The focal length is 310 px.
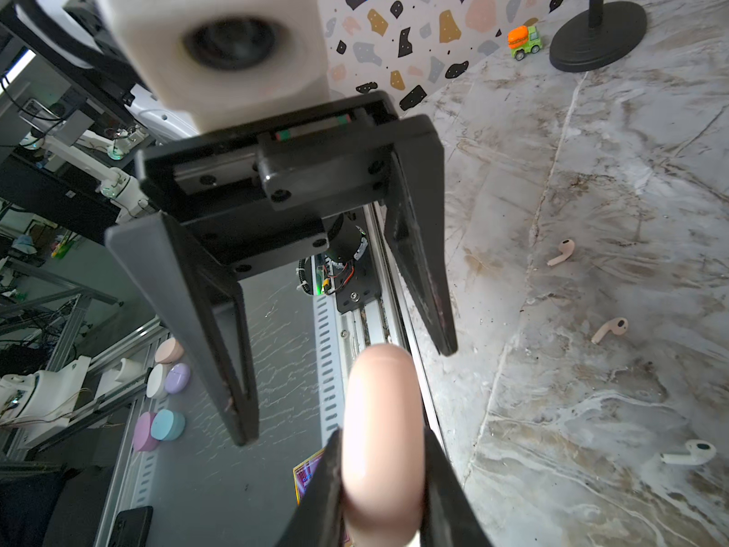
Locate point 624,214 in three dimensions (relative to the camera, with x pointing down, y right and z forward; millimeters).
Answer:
(-59, 276, 306)

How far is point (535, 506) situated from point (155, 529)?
519 millimetres

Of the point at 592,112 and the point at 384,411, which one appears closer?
the point at 384,411

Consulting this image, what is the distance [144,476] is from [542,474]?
597 mm

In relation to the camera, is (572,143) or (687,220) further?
(572,143)

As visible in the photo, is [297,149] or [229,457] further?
[229,457]

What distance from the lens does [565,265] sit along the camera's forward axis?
1.039 feet

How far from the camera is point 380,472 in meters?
0.07

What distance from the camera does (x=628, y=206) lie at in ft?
1.01

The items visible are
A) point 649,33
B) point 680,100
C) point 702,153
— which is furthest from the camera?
point 649,33

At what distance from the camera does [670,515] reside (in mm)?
207

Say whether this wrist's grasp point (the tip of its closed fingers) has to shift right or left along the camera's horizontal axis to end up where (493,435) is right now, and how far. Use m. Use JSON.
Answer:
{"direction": "right", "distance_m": 0.119}

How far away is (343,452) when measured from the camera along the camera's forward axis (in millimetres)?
75

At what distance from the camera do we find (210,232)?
0.14 meters

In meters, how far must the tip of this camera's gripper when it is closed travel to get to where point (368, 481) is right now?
0.03

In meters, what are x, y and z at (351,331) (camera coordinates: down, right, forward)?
(0.074, -0.017, 0.428)

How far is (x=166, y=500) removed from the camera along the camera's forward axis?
0.48m

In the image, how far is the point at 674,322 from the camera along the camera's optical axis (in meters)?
0.25

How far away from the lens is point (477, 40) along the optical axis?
57.9 cm

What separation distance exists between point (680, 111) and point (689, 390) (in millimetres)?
289

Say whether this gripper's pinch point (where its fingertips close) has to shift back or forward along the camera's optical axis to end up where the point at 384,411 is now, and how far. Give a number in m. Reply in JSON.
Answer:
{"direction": "back", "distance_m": 0.022}

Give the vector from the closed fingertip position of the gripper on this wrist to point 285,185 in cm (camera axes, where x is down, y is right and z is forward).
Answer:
(-8.2, -3.5, 2.7)

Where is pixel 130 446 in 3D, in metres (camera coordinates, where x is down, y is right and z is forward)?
(0.292, -0.421, 0.583)

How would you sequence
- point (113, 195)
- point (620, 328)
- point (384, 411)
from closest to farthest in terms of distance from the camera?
1. point (384, 411)
2. point (620, 328)
3. point (113, 195)

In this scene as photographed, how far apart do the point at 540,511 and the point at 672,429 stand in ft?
0.39

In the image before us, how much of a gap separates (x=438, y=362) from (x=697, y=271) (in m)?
0.25

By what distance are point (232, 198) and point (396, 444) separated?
11.1 centimetres
